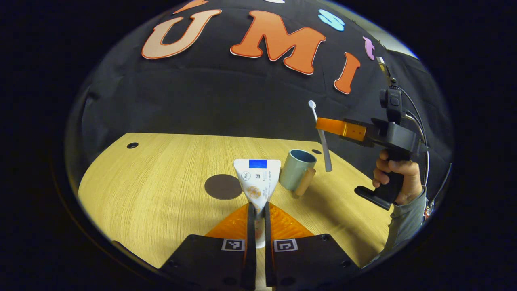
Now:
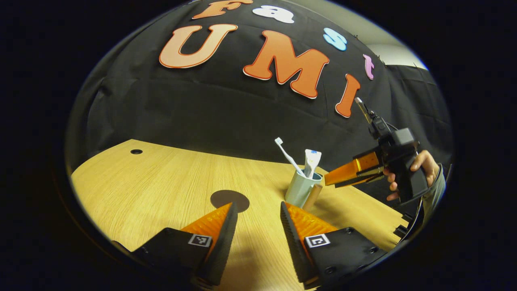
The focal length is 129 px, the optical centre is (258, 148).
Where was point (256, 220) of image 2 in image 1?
hidden
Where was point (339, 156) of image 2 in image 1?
hidden
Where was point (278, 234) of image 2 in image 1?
hidden
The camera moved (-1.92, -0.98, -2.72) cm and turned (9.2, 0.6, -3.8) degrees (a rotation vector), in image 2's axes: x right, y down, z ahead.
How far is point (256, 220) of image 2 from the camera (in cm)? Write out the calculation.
Same point in image 1: hidden, so can't triangulate
Estimated depth: about 25.3 cm
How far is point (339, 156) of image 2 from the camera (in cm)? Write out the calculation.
Same point in image 1: hidden, so can't triangulate
Estimated depth: about 70.4 cm
